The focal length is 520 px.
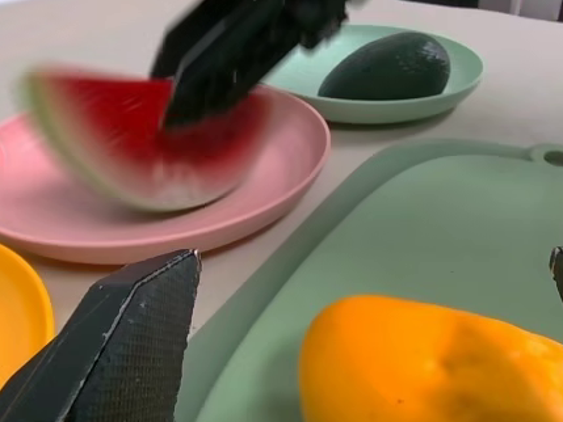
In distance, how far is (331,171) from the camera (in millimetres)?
304

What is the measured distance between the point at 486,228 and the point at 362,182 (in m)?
0.07

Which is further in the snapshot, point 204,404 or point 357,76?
point 357,76

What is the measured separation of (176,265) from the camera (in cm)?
9.3

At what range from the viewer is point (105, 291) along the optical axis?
0.252 ft

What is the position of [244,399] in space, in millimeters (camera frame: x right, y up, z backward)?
(-12, -63, -172)

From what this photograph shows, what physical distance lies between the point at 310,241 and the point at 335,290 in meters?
0.04

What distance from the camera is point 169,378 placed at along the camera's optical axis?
0.09 m

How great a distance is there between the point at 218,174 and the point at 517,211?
156 mm

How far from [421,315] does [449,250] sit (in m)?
0.11

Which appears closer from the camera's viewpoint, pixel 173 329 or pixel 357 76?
pixel 173 329

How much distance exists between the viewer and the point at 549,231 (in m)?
0.24

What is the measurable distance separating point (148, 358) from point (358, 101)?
0.920ft

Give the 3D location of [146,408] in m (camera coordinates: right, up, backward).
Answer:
(-0.019, -0.028, -0.075)

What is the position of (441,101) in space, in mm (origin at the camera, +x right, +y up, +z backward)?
(109, 75, -346)

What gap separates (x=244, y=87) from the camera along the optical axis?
23.4 cm

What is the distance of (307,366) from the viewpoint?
134mm

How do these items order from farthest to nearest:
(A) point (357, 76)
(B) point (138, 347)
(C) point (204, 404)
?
(A) point (357, 76) > (C) point (204, 404) > (B) point (138, 347)

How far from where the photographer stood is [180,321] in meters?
0.09

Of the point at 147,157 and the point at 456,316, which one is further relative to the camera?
the point at 147,157

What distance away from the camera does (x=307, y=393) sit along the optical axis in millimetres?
130

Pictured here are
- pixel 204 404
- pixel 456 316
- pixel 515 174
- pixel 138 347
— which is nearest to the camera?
pixel 138 347
